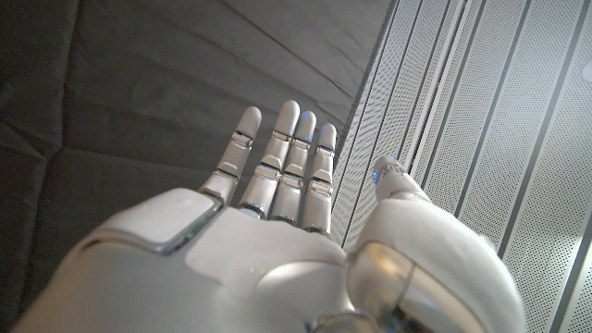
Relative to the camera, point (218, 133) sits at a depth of 54.7 cm.
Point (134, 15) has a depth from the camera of 39.9 cm.
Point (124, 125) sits 43.3 cm from the camera.
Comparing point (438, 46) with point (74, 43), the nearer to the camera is point (74, 43).
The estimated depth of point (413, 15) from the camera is 139.1 cm.
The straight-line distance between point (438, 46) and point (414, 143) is 56.0 cm.
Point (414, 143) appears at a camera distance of 126.0 cm.
